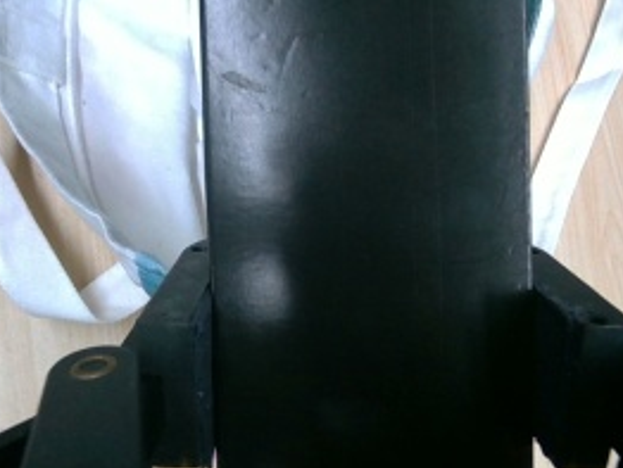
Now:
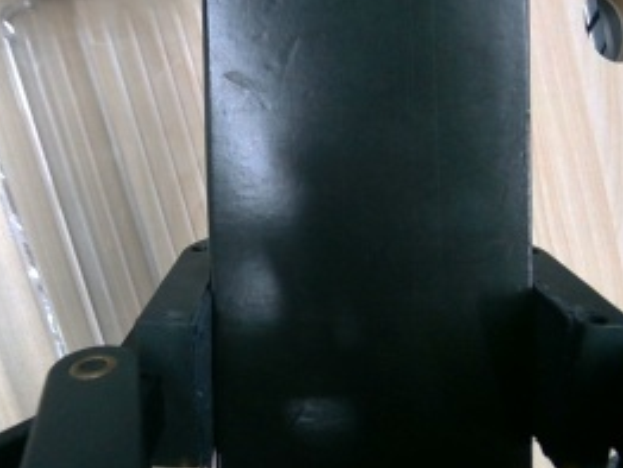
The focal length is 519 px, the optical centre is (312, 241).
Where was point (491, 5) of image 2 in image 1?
moved
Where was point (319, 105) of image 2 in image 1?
moved
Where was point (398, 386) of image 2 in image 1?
moved
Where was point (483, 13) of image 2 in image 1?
moved
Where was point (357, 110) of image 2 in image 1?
moved
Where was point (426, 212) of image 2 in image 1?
moved
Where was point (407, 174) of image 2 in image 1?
moved
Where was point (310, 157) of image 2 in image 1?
moved
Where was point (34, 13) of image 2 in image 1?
hidden
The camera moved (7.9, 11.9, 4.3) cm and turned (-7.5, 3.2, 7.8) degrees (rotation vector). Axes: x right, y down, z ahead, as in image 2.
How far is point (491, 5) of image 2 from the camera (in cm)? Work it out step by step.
Same point in image 1: it moved, so can't triangulate
Depth by eye ≈ 7.7 cm
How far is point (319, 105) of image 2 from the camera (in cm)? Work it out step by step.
Same point in image 1: it moved, so can't triangulate
Depth by eye ≈ 7.8 cm
